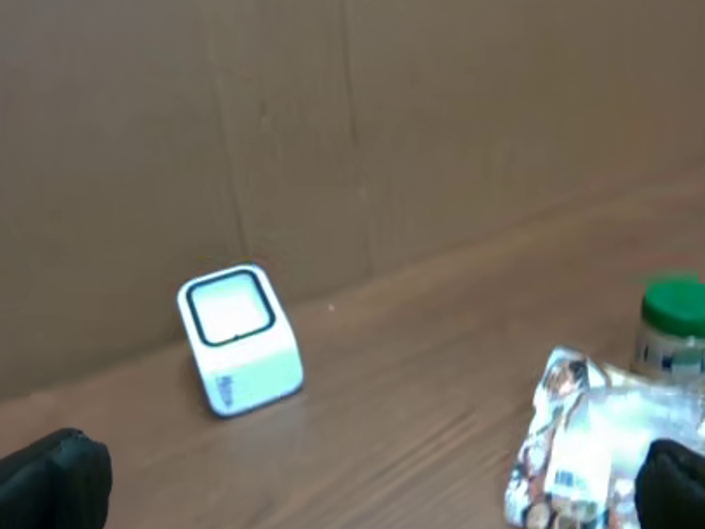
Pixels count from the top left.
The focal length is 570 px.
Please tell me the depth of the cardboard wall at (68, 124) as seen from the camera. 51.8 cm
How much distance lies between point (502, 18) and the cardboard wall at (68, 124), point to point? 47.6 cm
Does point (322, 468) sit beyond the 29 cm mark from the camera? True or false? True
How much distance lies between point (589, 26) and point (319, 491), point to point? 63.3 cm
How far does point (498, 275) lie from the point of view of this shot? 68.2 cm
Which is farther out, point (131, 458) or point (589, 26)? Point (589, 26)
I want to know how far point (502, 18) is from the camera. 64.6 cm
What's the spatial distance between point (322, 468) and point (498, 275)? 33.5 cm
